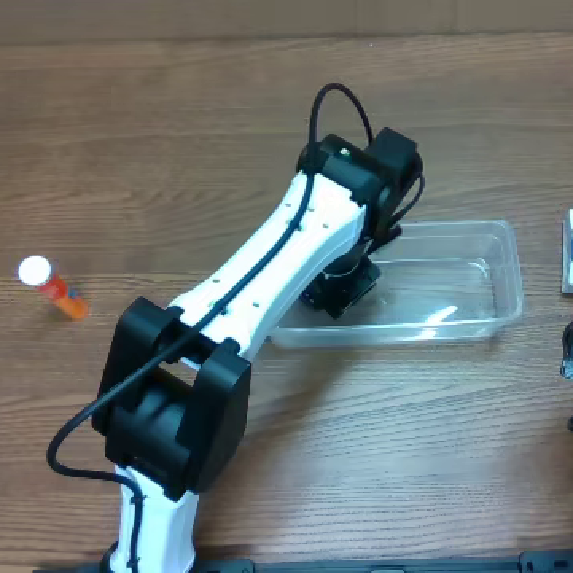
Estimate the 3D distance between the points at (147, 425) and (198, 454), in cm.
4.4
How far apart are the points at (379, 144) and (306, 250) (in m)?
0.190
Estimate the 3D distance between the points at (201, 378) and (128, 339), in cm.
5.6
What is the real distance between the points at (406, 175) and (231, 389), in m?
0.323
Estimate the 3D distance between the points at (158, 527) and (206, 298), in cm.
20.3
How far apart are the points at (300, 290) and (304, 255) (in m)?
0.034
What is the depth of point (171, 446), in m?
0.493
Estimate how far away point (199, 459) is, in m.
0.481
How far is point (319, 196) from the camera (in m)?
0.565
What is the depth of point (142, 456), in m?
0.503
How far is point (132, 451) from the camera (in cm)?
50.5
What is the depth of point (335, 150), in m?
0.598
